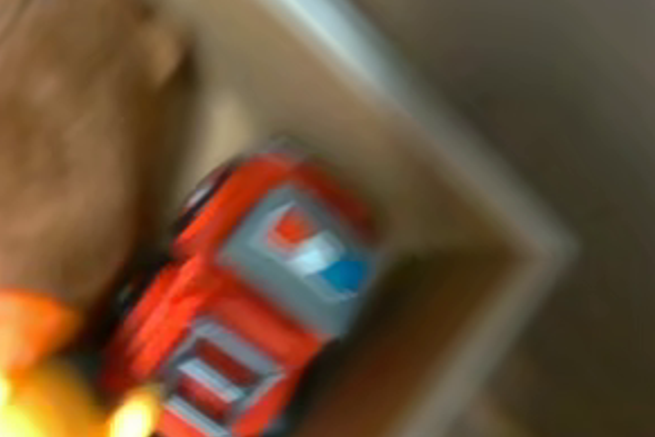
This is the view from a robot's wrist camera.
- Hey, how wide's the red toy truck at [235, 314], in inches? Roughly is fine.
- 2 in
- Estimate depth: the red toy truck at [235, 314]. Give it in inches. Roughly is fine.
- 8 in
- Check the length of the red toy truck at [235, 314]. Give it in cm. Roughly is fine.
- 9 cm
